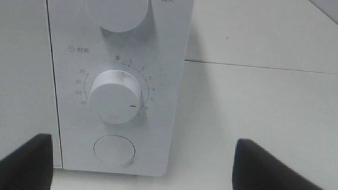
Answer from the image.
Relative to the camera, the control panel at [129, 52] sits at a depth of twenty-one centimetres.
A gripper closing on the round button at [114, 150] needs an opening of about three centimetres.
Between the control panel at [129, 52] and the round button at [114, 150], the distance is ten centimetres.
